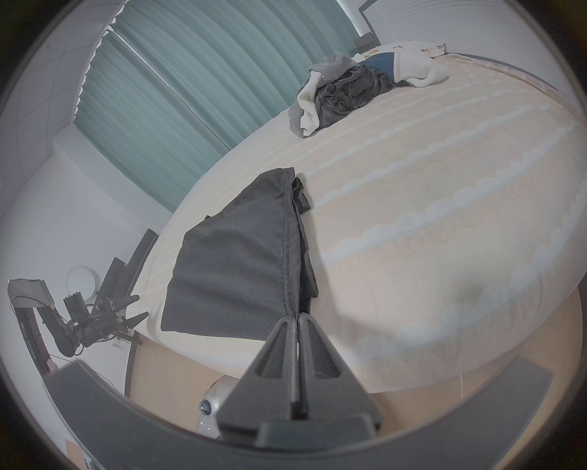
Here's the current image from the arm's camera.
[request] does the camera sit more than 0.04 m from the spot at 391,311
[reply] Yes.
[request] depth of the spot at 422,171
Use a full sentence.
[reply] In camera coordinates, the spot at 422,171 has a depth of 12.3 cm.
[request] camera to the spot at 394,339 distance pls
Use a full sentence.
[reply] In camera coordinates, the spot at 394,339 has a depth of 7.6 cm.
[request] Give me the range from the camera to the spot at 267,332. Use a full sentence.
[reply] Seen from the camera, the spot at 267,332 lies at a depth of 12.1 cm.
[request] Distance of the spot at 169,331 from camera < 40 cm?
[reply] Yes.
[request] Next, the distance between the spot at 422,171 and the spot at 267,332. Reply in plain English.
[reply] Straight-line distance, the spot at 422,171 to the spot at 267,332: 20.8 cm.
